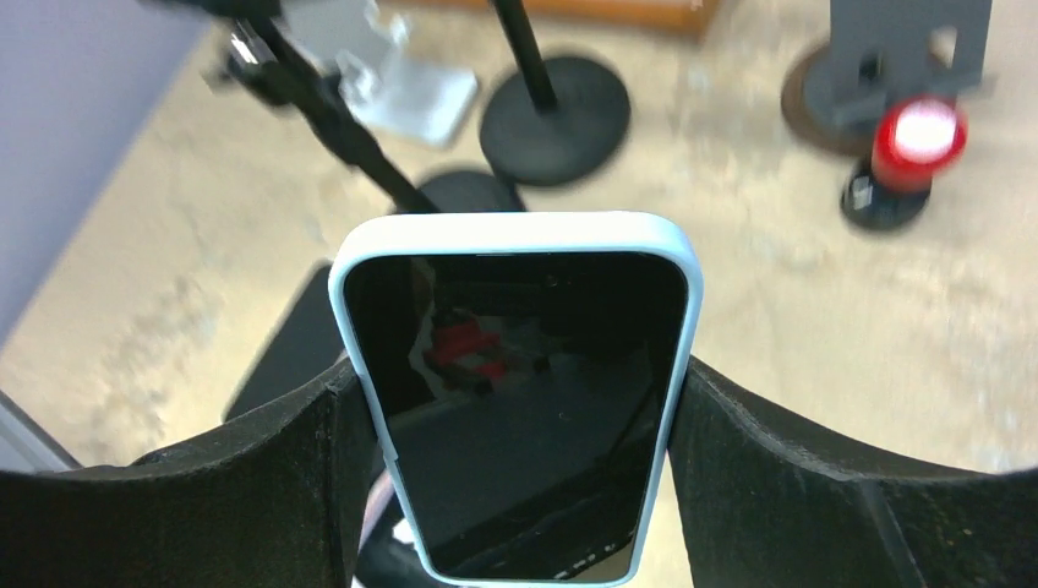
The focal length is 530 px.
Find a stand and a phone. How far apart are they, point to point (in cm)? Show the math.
Stand: pixel (556, 116), depth ≈ 37.0 cm
Phone: pixel (517, 315), depth ≈ 10.9 cm
Difference in the image plane ≈ 13.4 cm
Depth difference = 37.0 - 10.9 = 26.1 cm
Total distance = √(difference in the image plane² + depth difference²) = √(13.4² + 26.1²) = 29.3 cm
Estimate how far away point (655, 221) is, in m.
0.102
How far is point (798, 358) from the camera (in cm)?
29.4
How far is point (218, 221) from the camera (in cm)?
47.6
